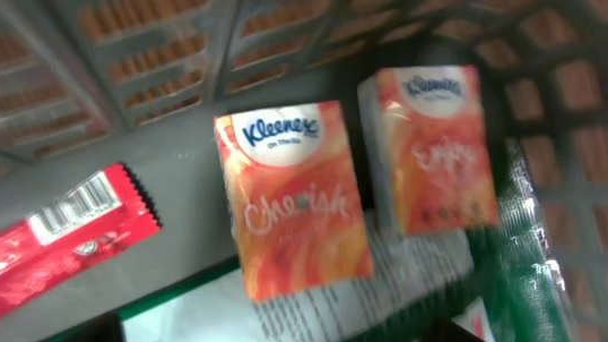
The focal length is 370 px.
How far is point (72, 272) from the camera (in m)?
0.147
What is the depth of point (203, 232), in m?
0.164
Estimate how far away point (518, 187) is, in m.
0.191
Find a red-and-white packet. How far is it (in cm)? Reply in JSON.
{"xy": [81, 230], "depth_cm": 14.4}
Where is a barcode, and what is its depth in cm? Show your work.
Position in the image: (89, 199)
Endpoints: (33, 231), (111, 188)
Size in pixels = √((111 − 33)² + (231 − 188)²) = 89 px
Physical size ≈ 3.3 cm
Depth = focal length × physical size / size in pixels = 370 × 3.3 / 89 = 13.7 cm
